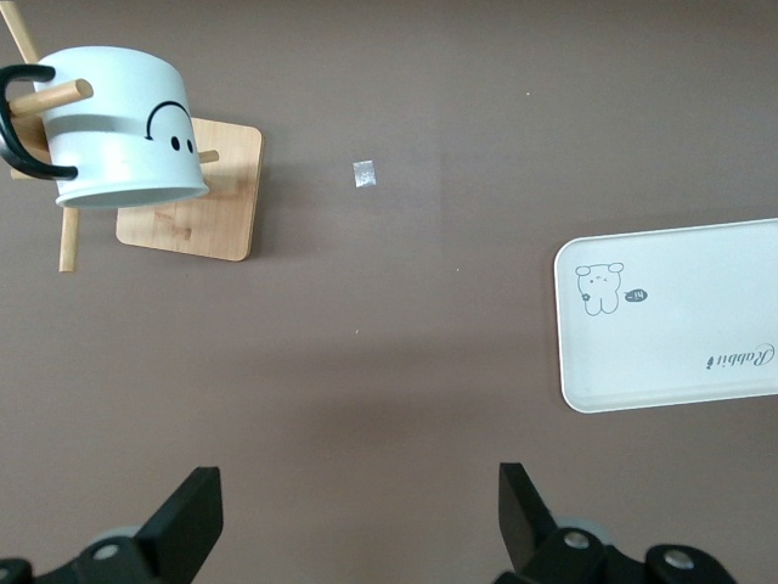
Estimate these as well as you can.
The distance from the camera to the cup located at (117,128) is 286 mm.
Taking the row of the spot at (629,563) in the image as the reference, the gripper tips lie above it.
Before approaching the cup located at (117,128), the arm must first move 159 mm to the left and 154 mm up.
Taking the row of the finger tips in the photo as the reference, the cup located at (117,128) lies above it.
